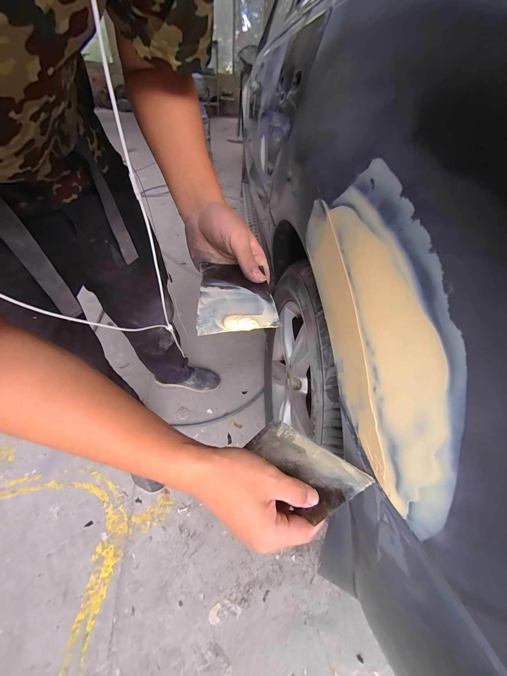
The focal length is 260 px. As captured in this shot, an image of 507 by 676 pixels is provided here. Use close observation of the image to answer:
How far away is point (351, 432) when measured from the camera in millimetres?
308

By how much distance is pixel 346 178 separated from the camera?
0.300 meters

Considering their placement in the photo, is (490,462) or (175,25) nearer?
(490,462)

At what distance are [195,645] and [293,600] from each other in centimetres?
25.2

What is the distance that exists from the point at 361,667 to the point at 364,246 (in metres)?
0.934

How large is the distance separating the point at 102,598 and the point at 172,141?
100.0 centimetres

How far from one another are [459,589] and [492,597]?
0.028 m

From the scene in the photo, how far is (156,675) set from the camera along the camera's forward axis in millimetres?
590

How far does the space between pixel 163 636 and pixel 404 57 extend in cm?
109.5

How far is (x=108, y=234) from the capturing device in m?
0.494

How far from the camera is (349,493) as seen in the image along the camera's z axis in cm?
26.1

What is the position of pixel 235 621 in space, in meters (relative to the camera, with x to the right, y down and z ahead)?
(-0.044, 0.705, 0.655)

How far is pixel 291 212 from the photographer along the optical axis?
0.503 m

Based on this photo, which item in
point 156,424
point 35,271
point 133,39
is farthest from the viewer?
point 35,271

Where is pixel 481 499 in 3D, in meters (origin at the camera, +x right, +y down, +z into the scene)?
(0.159, 0.112, 0.184)

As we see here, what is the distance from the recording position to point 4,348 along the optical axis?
0.748ft

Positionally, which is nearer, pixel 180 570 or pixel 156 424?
pixel 156 424

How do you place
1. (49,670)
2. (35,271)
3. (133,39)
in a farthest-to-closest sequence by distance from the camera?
(49,670), (35,271), (133,39)

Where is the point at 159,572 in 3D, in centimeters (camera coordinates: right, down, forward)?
(-25.3, 62.9, 70.6)

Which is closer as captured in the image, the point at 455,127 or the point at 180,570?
the point at 455,127

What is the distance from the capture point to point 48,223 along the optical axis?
15.58 inches

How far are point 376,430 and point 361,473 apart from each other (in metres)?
0.053

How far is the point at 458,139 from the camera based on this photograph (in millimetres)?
192
